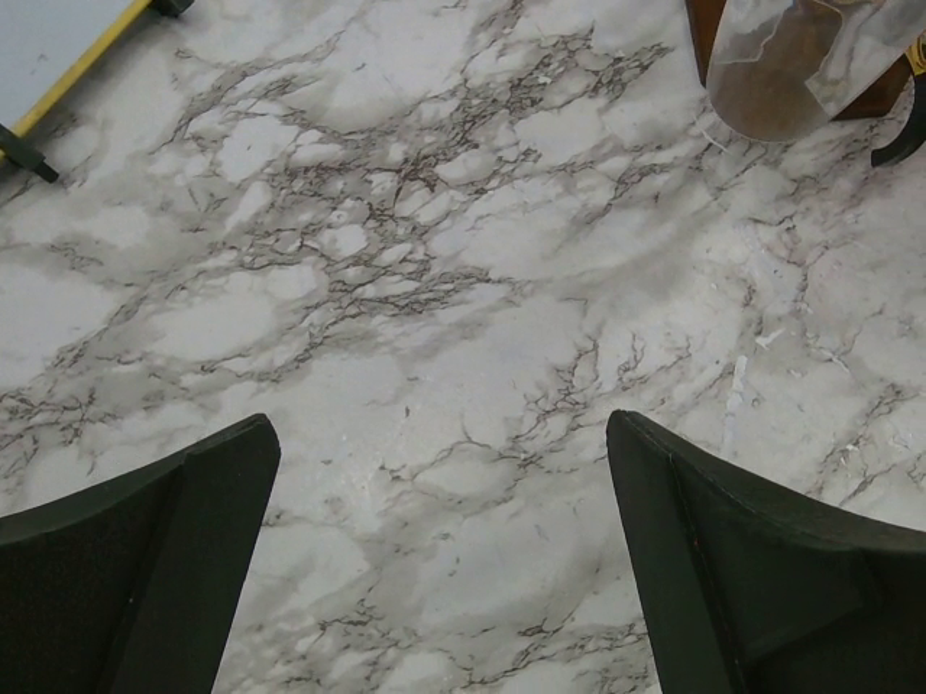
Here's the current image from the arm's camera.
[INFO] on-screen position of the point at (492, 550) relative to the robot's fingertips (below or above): below
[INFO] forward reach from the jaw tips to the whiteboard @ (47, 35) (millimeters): 309
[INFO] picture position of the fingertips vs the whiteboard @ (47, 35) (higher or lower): lower
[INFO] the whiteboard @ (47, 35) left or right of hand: left
